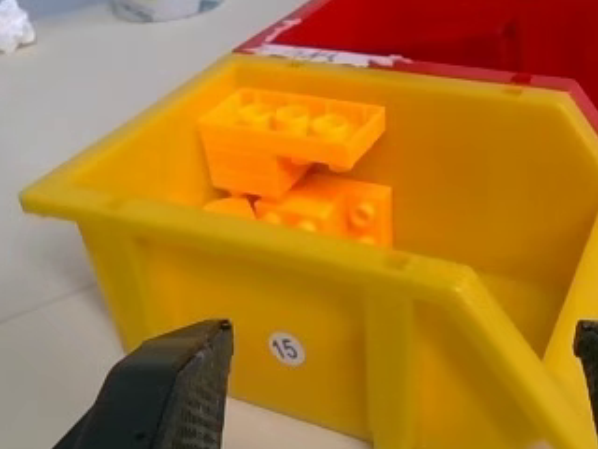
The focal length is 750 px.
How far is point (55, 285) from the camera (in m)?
0.307
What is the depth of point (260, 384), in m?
0.231
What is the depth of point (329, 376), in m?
0.211
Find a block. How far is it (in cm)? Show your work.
Location: (301, 130)
Opposite edges: (200, 124), (379, 134)
Apparent size = √((379 - 200)² + (134 - 124)²) = 179 px
Actual size ≈ 6.4 cm
Depth = focal length · actual size / apparent size = 750 · 6.4 / 179 = 26.8 cm
